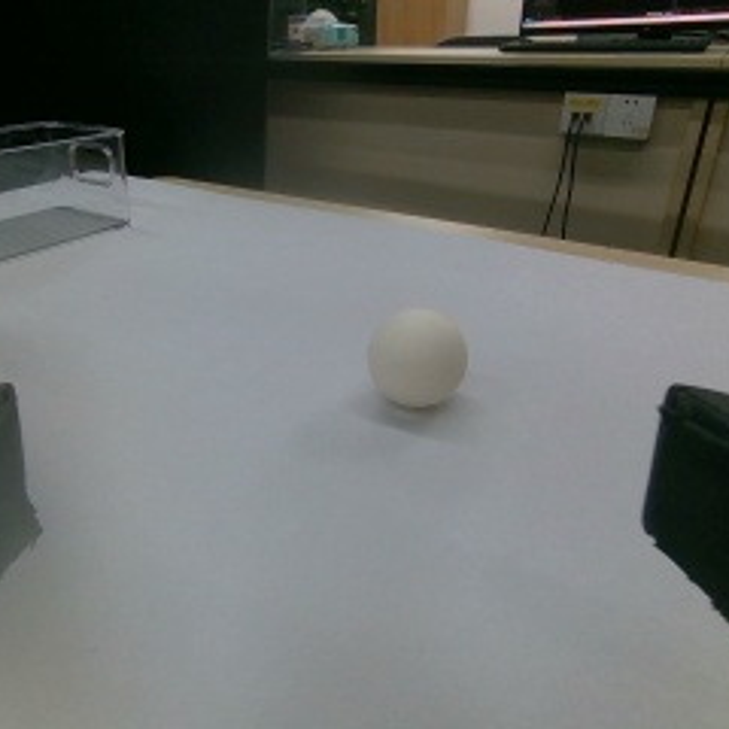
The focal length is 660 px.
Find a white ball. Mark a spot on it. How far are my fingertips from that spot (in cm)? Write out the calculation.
Where the fingertips would meet: pixel (326, 414), depth ≈ 11.2 cm
White ball: pixel (417, 344), depth ≈ 25.3 cm
Forward = object depth − fingertip depth = 25.3 − 11.2 = 14.1 cm
Right of the fingertips ≈ 4.6 cm
Down from the fingertips ≈ -1.6 cm
Straight-line distance = √(forward² + right² + down²) = √(14.1² + 4.6² + (-1.6)²) = 14.9 cm
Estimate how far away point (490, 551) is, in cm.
19.9
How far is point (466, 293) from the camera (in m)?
0.382
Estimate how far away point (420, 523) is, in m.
0.211
